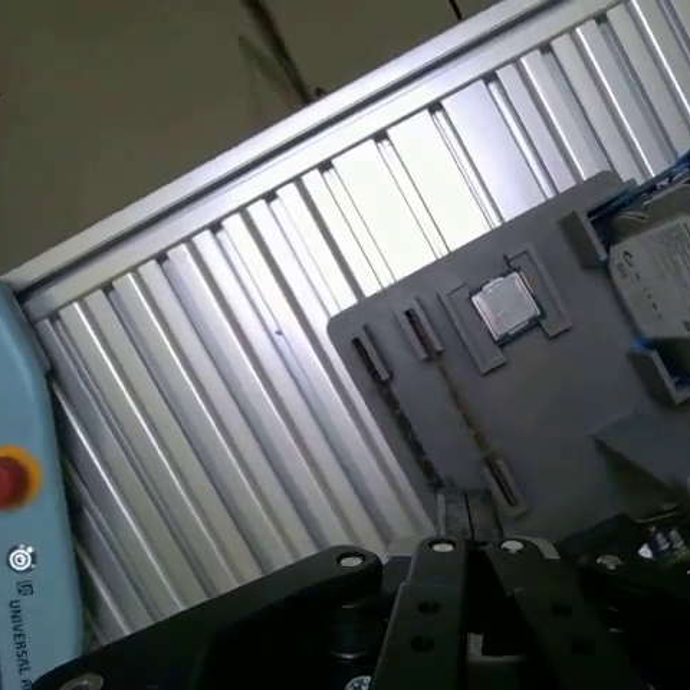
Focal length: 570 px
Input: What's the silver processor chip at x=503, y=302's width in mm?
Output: ~34mm.
